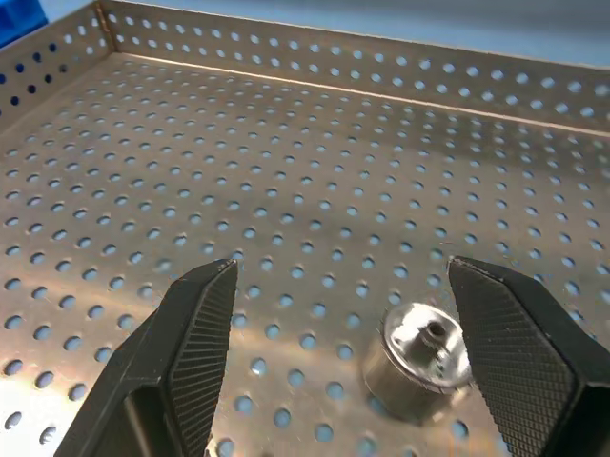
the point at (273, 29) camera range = 29.0 centimeters
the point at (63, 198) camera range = 22.6 centimeters
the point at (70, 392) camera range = 15.3 centimeters
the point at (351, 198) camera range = 23.1 centimeters
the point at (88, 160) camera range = 24.9 centimeters
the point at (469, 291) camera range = 9.4 centimeters
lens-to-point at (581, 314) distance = 18.0 centimeters
